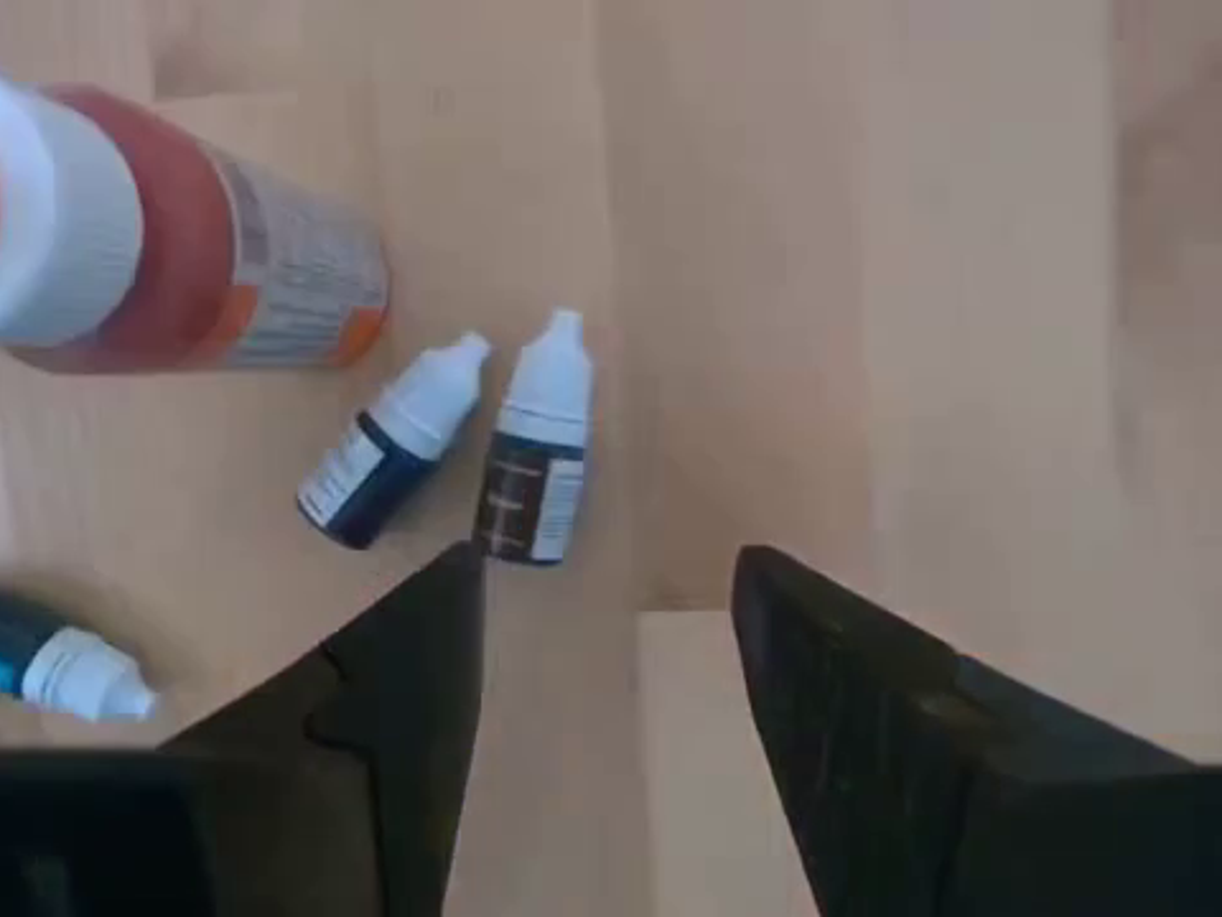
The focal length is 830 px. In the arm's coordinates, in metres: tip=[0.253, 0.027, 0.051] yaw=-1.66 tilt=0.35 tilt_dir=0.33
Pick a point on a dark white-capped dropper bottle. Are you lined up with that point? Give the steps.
Dark white-capped dropper bottle: at (538, 441)
Spot straight below the gripper: (638, 534)
Error right in the picture ≈ -0.019 m
Error up in the picture ≈ 0.018 m
Picture right, in the arm's axes = (cos(yaw), sin(yaw)) = (cos(-1.66), sin(-1.66)) = (-0.089, -0.996)
Picture up, in the arm's axes = (-sin(yaw), cos(yaw)) = (0.996, -0.089)
Move = error right · picture right + error up · picture up = -0.019 · (-0.089, -0.996) + 0.018 · (0.996, -0.089) = (0.020, 0.017) m
New position = tip + move = (0.253, 0.027) + (0.020, 0.017) = (0.273, 0.044) m
Length of the move = √(0.020² + 0.017²) = 0.026 m
Lined up (within 0.02 m)? 0.026 ≥ 0.02, so no
